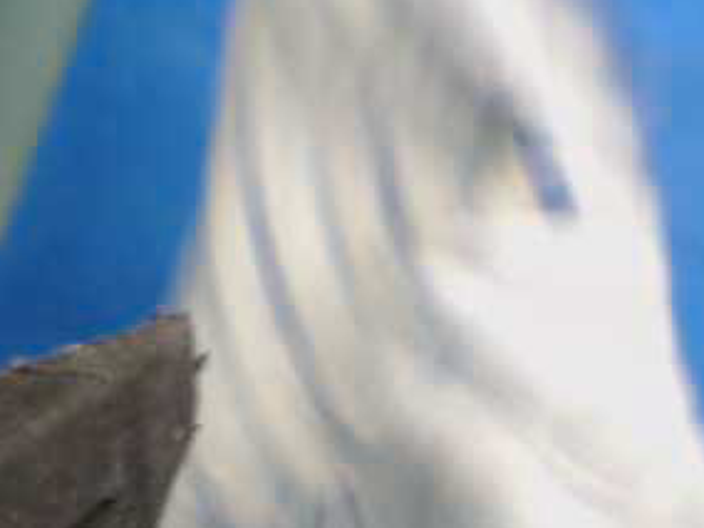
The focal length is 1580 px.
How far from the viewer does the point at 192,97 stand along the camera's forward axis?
69.4 centimetres

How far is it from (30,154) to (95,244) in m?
0.06

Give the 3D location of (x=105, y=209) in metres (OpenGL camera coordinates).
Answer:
(-0.103, 0.023, -0.666)

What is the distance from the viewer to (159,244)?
652 millimetres

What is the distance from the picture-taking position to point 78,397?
0.440ft

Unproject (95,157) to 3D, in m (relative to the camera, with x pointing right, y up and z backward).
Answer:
(-0.109, 0.045, -0.682)

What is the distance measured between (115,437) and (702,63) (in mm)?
563

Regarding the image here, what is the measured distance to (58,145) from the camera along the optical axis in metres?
0.69

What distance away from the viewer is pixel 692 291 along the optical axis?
1.994ft

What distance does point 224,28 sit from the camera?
714 mm

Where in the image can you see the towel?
(425, 378)

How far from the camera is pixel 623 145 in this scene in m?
0.65

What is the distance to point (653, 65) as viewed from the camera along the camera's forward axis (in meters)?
0.67

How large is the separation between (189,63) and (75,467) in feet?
1.91
